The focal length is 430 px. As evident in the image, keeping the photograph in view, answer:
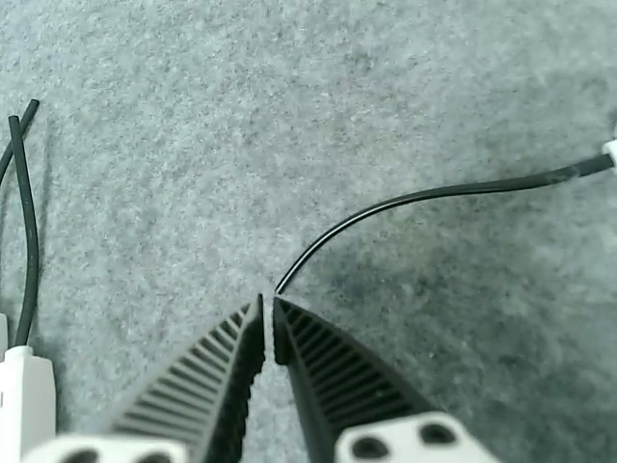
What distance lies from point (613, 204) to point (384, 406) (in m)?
0.10

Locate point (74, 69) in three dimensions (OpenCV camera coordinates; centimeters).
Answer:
(-13.4, -9.5, 25.2)

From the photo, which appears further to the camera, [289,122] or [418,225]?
[289,122]

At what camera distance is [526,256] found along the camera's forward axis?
0.467ft

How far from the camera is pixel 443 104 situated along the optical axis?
16.5 cm

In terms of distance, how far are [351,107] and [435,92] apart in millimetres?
33

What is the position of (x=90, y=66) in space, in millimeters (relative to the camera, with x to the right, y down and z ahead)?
(-123, -95, 247)

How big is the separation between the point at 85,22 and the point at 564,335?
0.964 feet

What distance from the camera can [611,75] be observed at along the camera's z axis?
14.6cm

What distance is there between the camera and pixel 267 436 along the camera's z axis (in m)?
0.15

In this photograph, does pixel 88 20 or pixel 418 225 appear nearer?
pixel 418 225

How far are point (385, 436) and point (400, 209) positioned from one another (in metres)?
0.10

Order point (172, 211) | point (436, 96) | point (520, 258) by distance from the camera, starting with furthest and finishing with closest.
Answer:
point (172, 211) → point (436, 96) → point (520, 258)

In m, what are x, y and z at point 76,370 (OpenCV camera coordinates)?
(-0.099, 0.059, 0.189)

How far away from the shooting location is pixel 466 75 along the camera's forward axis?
16.5cm

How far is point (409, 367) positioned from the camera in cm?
14.5

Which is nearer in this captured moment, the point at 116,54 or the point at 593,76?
the point at 593,76

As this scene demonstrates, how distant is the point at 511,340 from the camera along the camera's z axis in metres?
0.14

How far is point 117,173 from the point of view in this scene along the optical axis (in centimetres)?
21.6

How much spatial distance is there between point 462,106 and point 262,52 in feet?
0.32

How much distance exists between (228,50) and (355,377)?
17.6 cm

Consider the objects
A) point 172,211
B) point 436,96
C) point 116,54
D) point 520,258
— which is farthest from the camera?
point 116,54

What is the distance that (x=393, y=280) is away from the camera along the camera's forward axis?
0.15 meters
